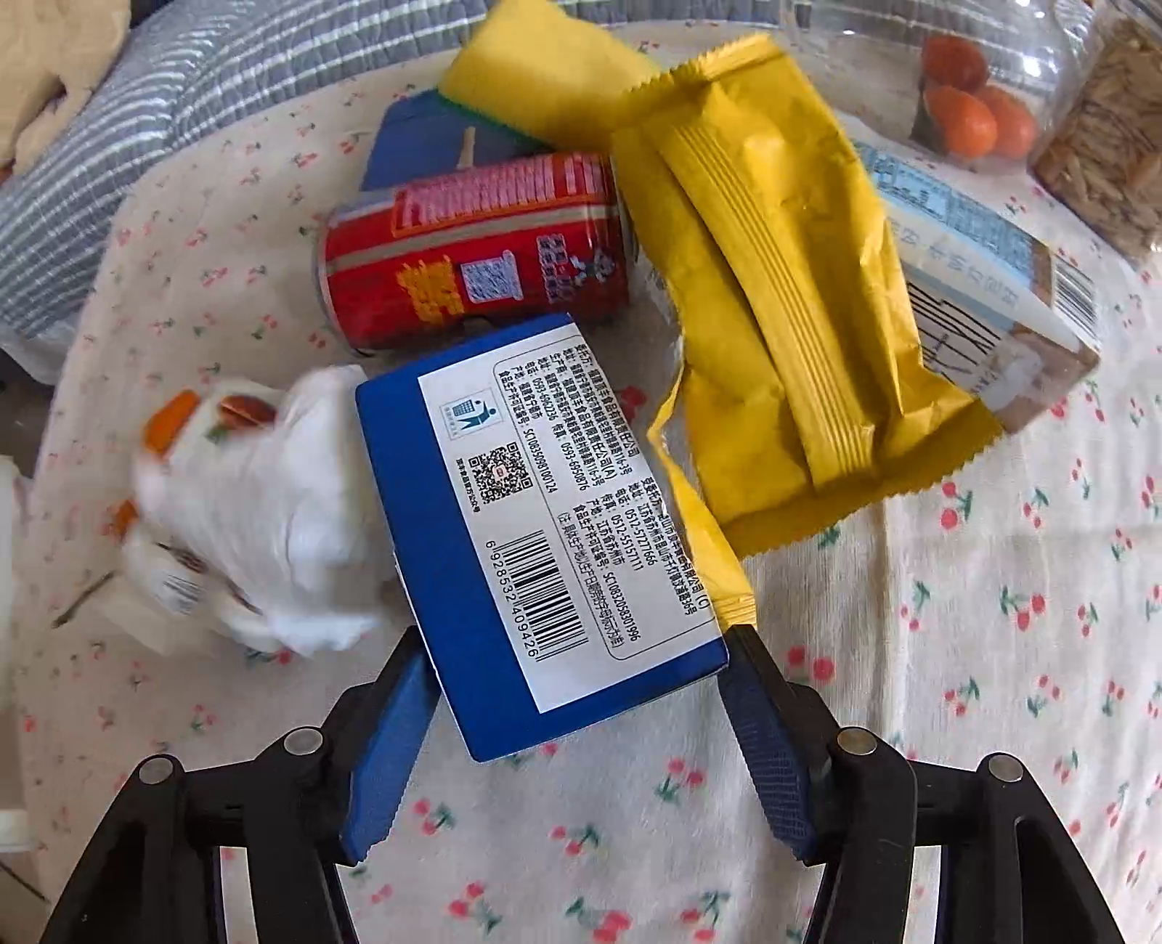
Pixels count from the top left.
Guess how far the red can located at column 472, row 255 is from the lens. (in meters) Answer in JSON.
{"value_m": 0.115}

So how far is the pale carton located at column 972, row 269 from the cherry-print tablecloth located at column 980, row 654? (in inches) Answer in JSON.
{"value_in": 4.1}

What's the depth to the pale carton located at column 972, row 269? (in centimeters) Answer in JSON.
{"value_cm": 8.8}

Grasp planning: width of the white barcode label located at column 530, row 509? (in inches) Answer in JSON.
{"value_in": 1.5}

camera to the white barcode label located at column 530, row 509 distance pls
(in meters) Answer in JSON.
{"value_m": 0.103}

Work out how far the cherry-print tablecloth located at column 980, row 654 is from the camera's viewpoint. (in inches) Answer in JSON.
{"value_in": 4.2}

